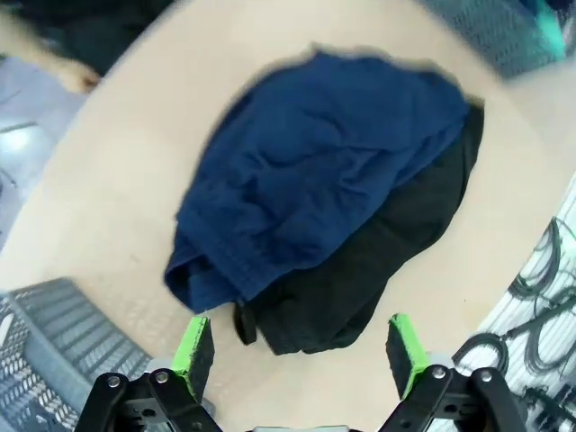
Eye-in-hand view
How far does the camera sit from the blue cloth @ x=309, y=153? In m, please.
Roughly 0.308 metres.
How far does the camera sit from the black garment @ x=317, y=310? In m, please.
Roughly 0.321 metres.
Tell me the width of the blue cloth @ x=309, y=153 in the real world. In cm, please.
18.1 centimetres or so.
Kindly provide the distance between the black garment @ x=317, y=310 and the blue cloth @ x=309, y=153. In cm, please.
The distance is about 15.5 centimetres.
